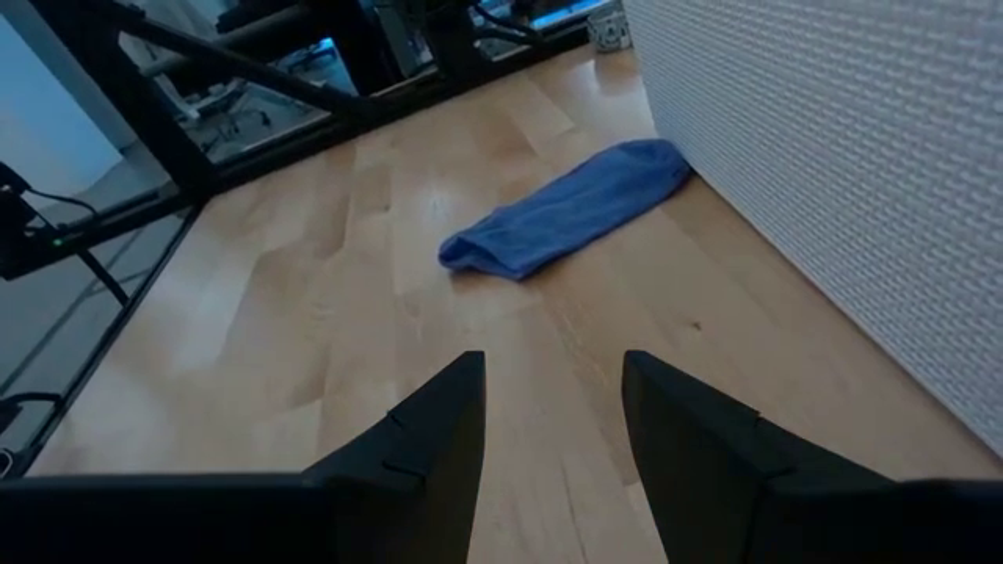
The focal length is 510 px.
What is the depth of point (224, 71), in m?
0.57
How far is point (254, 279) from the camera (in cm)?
42.5
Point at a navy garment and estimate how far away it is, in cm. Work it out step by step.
Pixel: (621, 182)
Endpoints: (460, 270), (677, 152)
Size in pixels = sqrt((677 - 460)^2 + (270 - 152)^2) = 247 px
Actual size ≈ 16.7 cm
Depth = focal length * actual size / size in pixels = 510 * 16.7 / 247 = 34.5 cm
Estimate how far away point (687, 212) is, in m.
0.30
